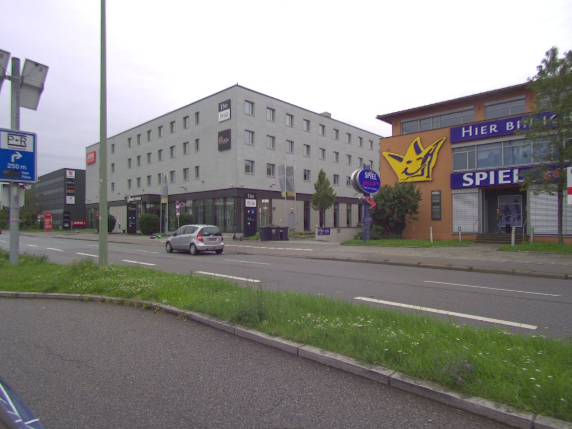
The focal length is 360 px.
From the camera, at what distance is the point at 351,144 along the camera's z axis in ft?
174

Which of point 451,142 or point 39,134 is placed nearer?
point 39,134

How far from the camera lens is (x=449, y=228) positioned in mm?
25052

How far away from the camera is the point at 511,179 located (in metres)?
22.3

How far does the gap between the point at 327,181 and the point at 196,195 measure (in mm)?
15707

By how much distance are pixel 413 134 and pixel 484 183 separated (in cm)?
618

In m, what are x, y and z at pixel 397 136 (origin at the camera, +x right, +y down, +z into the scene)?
(8.68, -5.91, 27.77)

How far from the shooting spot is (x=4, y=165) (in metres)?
10.3

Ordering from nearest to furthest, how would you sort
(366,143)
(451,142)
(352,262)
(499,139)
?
(352,262) → (499,139) → (451,142) → (366,143)

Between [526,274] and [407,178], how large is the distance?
17.0m

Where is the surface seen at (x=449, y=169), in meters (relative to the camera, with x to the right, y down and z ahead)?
(11.52, -3.10, 25.08)

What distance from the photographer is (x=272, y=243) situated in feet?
77.7

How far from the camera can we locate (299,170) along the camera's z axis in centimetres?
4409

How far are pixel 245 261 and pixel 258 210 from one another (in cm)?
1623

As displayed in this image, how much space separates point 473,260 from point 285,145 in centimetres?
3149

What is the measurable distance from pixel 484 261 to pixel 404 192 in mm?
11464

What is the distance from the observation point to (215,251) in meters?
18.1

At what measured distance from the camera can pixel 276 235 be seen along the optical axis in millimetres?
25875

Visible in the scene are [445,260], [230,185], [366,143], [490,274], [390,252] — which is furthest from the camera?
[366,143]

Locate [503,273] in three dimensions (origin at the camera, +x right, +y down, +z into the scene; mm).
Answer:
(6662, 1756, 10919)

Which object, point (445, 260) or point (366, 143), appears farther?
point (366, 143)

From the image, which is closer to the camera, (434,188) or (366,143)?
(434,188)

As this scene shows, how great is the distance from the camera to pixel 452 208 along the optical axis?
24971 millimetres
